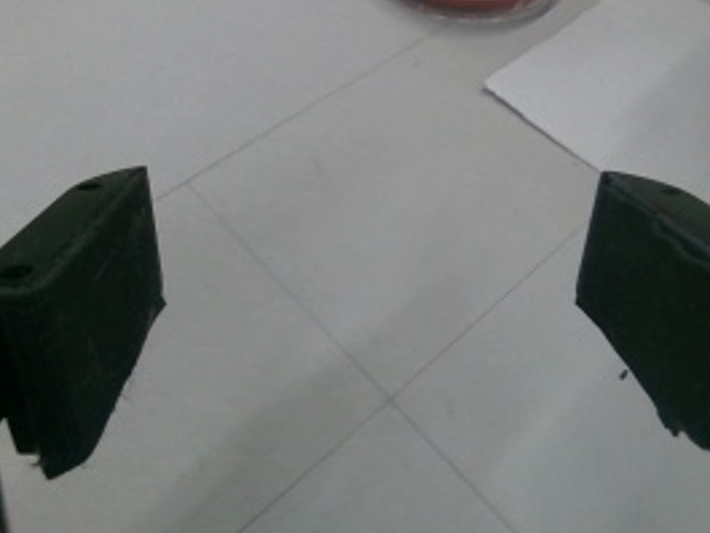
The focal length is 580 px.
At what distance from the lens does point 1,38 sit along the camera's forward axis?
0.211 m

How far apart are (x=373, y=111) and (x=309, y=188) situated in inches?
1.57

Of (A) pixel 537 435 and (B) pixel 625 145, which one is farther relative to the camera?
(B) pixel 625 145

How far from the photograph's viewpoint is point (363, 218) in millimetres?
175

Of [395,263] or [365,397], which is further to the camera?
[395,263]

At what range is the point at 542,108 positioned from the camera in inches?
7.92

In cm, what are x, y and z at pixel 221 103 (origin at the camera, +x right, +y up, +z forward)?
(-4.6, 5.6, 19.8)

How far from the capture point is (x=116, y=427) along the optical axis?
0.458 feet

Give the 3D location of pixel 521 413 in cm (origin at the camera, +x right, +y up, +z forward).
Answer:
(4.1, -3.6, 14.6)

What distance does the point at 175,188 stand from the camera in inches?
7.01

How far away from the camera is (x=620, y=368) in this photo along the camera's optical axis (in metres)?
0.153

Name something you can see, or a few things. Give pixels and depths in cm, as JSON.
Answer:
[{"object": "paper", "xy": [703, 100], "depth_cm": 20.6}]

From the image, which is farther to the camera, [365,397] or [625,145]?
[625,145]

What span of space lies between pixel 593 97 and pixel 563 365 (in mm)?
104

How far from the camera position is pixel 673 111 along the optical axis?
20.3 centimetres

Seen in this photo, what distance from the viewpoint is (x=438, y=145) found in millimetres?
191

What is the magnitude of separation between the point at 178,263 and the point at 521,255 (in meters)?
0.099

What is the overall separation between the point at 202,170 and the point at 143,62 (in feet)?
0.189
